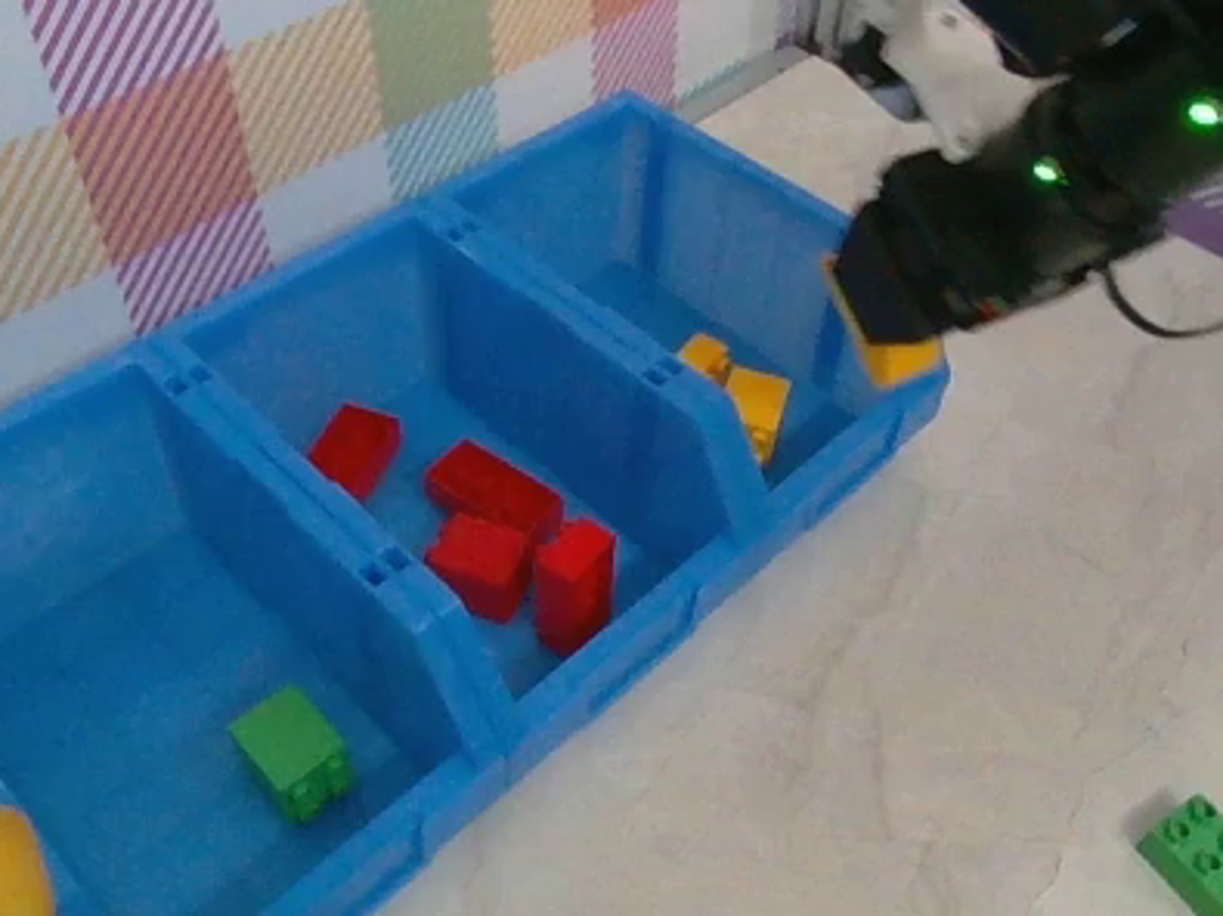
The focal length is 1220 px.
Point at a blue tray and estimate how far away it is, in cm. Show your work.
Position in the image: (85, 580)
Opposite edges: (246, 291), (565, 736)
Span in the image = √((565 − 246)² + (736 − 291)²) = 548 px
Physical span ≈ 24.7 cm
Depth = focal length × physical span / span in the image = 1220 × 24.7 / 548 = 55.0 cm
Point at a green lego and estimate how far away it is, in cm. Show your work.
Position in the image: (283, 734)
Opposite edges: (264, 703), (330, 801)
Span in the image = √((330 − 264)² + (801 − 703)²) = 118 px
Physical span ≈ 4.8 cm
Depth = focal length × physical span / span in the image = 1220 × 4.8 / 118 = 49.6 cm
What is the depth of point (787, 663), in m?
0.566
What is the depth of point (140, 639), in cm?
55.2
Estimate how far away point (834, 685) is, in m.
0.559
